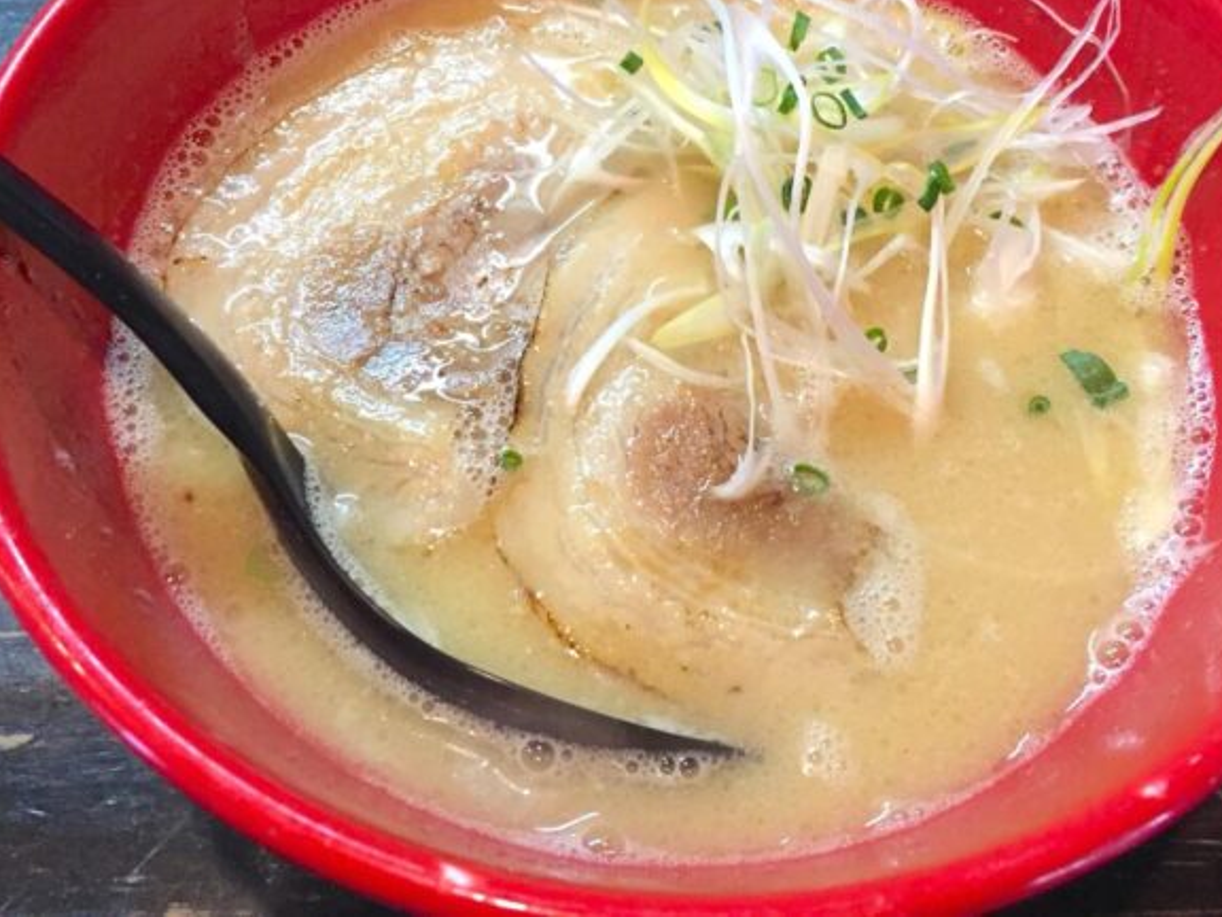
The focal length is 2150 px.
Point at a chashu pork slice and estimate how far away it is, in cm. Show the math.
Pixel: (665, 516)
Edge pixels: (550, 274), (800, 695)
Size in the image = sqrt((800 - 550)**2 + (695 - 274)**2) = 490 px
Actual size ~ 6.6 cm
Depth = focal length * actual size / size in the image = 2150 * 6.6 / 490 = 29.0 cm
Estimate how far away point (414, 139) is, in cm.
32.9
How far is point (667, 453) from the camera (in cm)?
29.6
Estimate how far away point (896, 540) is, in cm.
29.2
